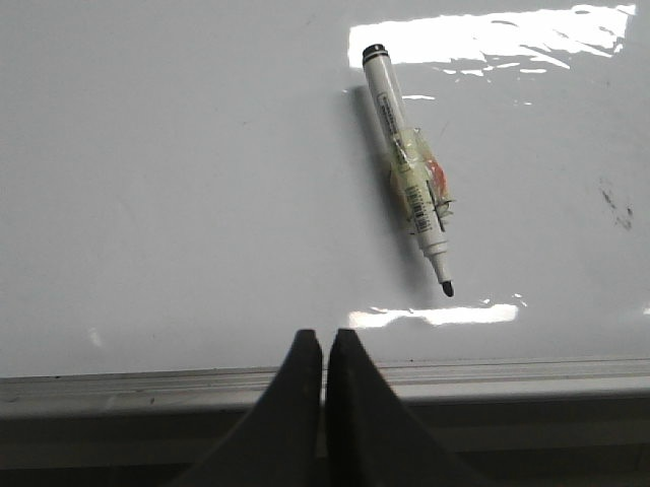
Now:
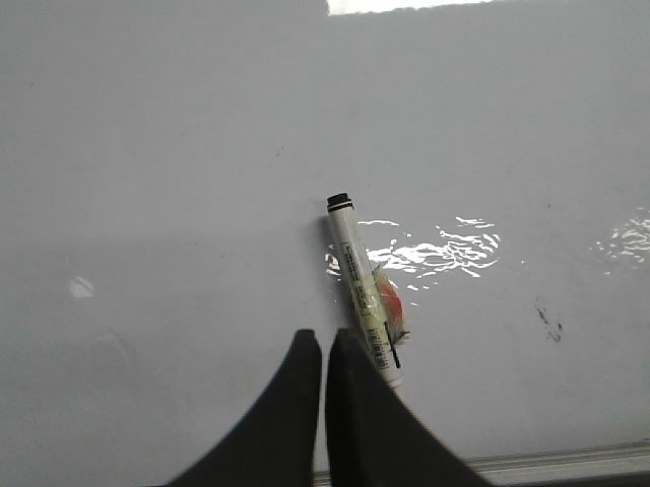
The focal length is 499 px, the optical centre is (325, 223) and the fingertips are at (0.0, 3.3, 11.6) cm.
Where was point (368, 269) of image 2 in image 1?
[408, 122]
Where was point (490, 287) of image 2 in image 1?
[545, 165]
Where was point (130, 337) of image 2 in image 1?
[136, 203]
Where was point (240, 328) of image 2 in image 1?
[259, 199]
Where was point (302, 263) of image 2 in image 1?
[333, 133]
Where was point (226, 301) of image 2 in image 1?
[246, 170]
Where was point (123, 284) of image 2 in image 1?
[131, 146]
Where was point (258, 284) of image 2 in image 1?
[282, 154]
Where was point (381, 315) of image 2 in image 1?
[423, 172]
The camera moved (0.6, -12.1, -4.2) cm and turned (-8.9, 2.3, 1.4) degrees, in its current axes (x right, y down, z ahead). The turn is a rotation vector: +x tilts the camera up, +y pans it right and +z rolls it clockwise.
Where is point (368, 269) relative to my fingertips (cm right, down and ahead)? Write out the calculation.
In image 1: (408, 122)
Lens distortion: small
Without the rotation = (408, 122) rotated by (8.9, -2.3, -1.4) degrees = (387, 37)
Shift in y = 37 - 269 = -232 px
Pixels from centre = 37 - 223 = -186 px
Depth = (focal length * move down - pixels from centre * move ahead) / shift = (499 * (-12.1) - (-186) * (-4.2)) / (-232) = (-6037.9 - 781.2) / (-232) = -6819.1 / (-232) = 29.4 cm
Right of the camera = (x - centre x) * depth / focal length = (368 - 325) * 29.4 / 499 = 2.5 cm
Down from the camera = (y - centre y) * depth / focal length = (269 - 223) * 29.4 / 499 = 2.7 cm
Offset = (right, down, depth) - fingertips = (2.5, 2.7, 29.4) - (0.0, 3.3, 11.6) = (2.5, -0.6, 17.8) cm
Would the fingertips close on that exact spot? no
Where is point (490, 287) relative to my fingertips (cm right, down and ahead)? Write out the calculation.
In image 1: (545, 165)
Lens distortion: small
Without the rotation = (545, 165) rotated by (8.9, -2.3, -1.4) degrees = (525, 81)
Shift in y = 81 - 287 = -206 px
Pixels from centre = 81 - 223 = -142 px
Depth = (focal length * move down - pixels from centre * move ahead) / shift = (499 * (-12.1) - (-142) * (-4.2)) / (-206) = (-6037.9 - 596.4) / (-206) = -6634.3 / (-206) = 32.2 cm
Right of the camera ~ 10.5 cm
Down from the camera ~ 4.1 cm
Offset = (right, down, depth) - fingertips = (10.5, 4.1, 32.2) - (0.0, 3.3, 11.6) = (10.5, 0.8, 20.6) cm
Would the fingertips close on that exact spot? no
